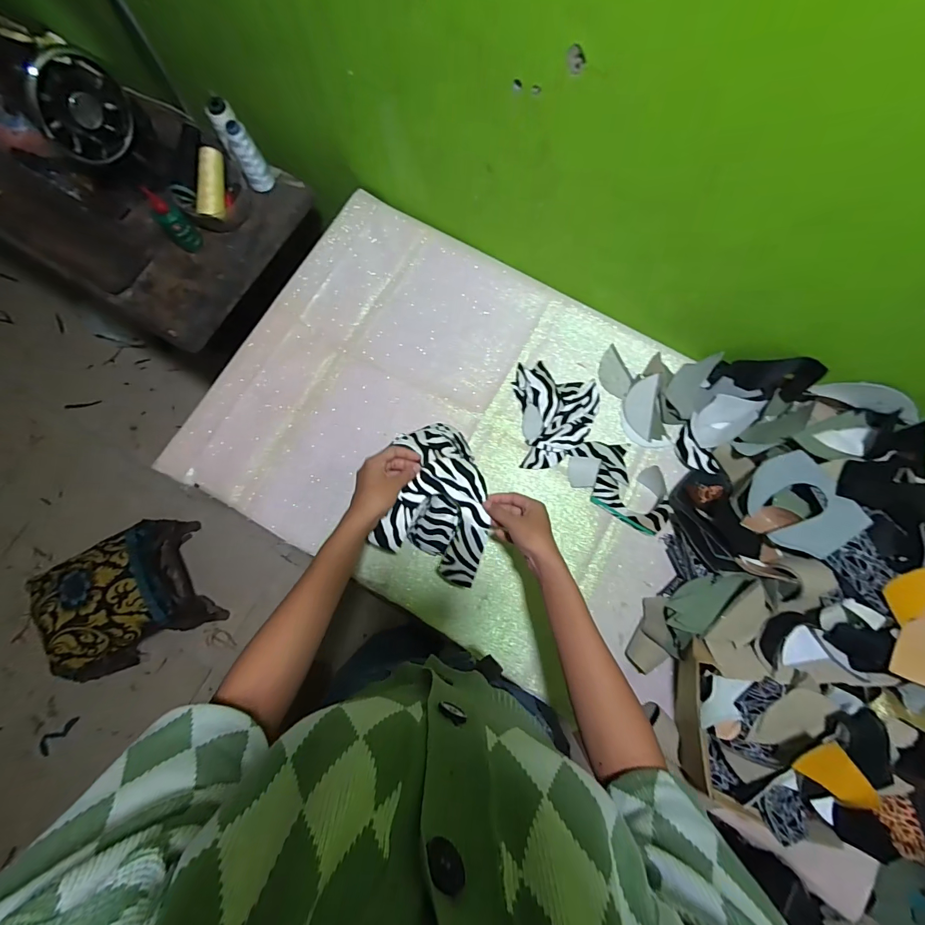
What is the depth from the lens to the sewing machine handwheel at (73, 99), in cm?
62.8
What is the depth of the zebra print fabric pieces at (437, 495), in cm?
60.9
